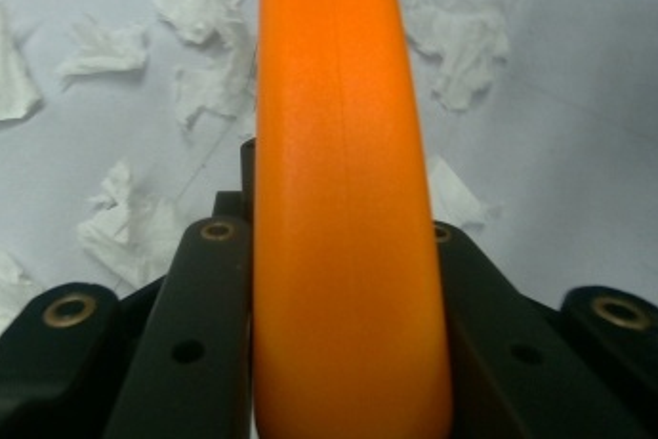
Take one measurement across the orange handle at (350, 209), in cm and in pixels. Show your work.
Real size: about 3.0 cm
Opposite edges: (256, 209), (428, 209)
Size in the image = 428 - 256 = 172 px
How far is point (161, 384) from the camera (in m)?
0.052
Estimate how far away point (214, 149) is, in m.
0.189
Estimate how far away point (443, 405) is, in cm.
6.2
